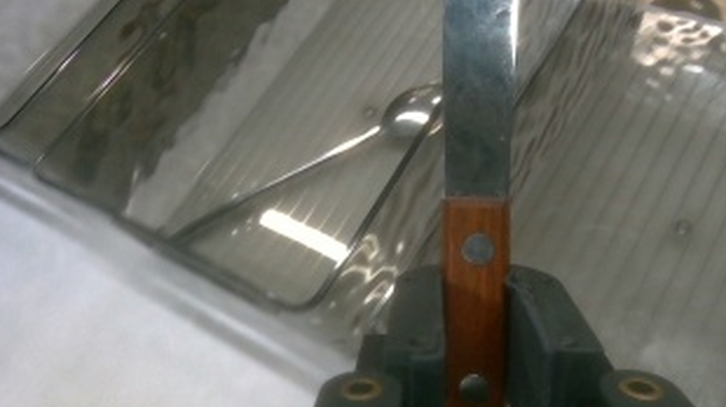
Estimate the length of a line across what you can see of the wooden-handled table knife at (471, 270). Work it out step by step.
True size ≈ 1.1 cm
Endpoints: (440, 270), (506, 271)
Apparent size = √((506 - 440)² + (271 - 270)²) = 66 px
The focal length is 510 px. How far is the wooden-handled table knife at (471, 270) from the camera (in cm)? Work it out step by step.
Distance from the camera = focal length · true size / apparent size = 510 · 1.1 / 66 = 8.5 cm
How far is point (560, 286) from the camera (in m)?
0.085
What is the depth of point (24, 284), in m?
0.289
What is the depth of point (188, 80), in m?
0.268
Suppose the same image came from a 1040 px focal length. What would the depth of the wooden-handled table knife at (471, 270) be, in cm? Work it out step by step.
Distance from the camera = focal length · true size / apparent size = 1040 · 1.1 / 66 = 17.3 cm
